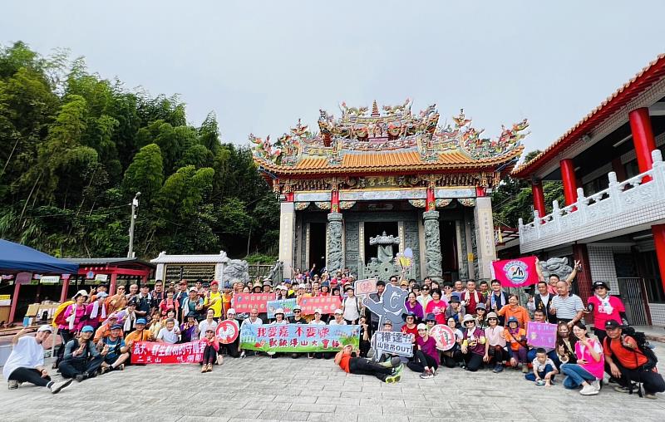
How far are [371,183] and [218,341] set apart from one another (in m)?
9.18

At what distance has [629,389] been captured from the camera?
13.9 feet

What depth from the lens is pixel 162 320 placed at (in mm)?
6699

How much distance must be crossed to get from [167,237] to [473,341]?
64.0 ft

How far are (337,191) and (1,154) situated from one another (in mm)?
16096

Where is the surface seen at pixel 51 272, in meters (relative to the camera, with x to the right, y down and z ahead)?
(-6.59, 1.43, 7.84)

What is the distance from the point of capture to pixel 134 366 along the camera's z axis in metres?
6.00

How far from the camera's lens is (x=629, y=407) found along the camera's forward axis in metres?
3.76

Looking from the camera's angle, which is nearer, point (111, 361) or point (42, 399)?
point (42, 399)

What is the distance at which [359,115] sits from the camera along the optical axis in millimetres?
16141

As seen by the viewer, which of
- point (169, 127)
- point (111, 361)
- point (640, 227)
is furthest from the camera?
point (169, 127)

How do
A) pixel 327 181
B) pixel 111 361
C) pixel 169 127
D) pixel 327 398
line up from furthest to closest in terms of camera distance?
pixel 169 127, pixel 327 181, pixel 111 361, pixel 327 398

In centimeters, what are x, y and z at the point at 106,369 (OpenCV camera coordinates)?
(-381, 268, 564)

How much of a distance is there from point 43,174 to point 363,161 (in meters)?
16.2

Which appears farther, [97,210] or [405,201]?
[97,210]

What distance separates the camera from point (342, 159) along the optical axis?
14.2m

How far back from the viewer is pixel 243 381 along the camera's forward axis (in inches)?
192

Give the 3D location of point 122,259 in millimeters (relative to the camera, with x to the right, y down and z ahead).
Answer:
(-7474, 1732, 11898)

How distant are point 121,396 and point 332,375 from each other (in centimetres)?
284

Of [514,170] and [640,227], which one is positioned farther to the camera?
[514,170]

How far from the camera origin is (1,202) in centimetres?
1614

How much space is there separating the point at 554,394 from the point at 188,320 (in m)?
6.18

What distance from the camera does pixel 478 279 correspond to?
1288 centimetres
